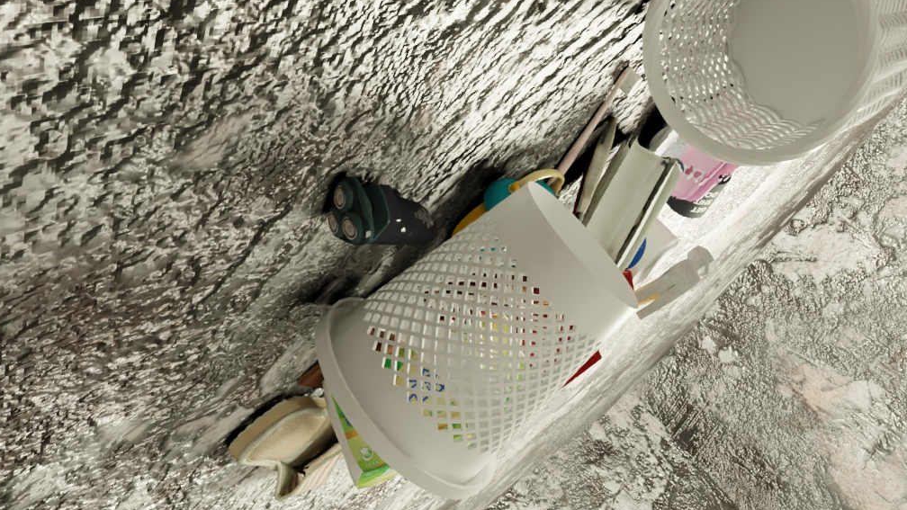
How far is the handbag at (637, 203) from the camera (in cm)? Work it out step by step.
Edge pixels: (676, 160), (617, 267)
Physical size ≈ 13.7 cm
Size in the image = √((676 - 617)² + (267 - 160)²) = 122 px
Focal length ≈ 830 px
Depth = focal length · physical size / size in the image = 830 · 13.7 / 122 = 93.2 cm
